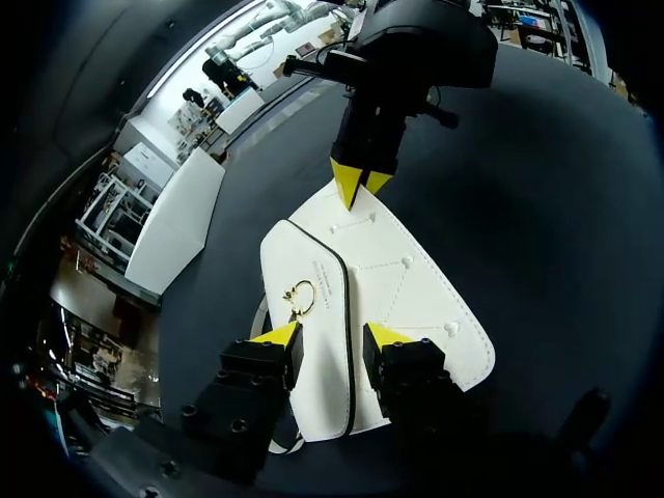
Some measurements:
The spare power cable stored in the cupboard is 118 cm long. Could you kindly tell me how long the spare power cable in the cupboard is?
The spare power cable is 118 cm long.

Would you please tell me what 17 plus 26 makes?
It makes 43.

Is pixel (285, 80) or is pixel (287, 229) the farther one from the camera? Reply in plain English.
pixel (285, 80)

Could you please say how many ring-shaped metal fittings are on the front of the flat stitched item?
There is one ring-shaped metal fitting on it.

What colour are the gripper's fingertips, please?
The gripper's fingertips are yellow.

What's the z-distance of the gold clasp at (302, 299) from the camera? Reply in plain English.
The depth is 15.8 cm.

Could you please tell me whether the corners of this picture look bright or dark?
They look dark.

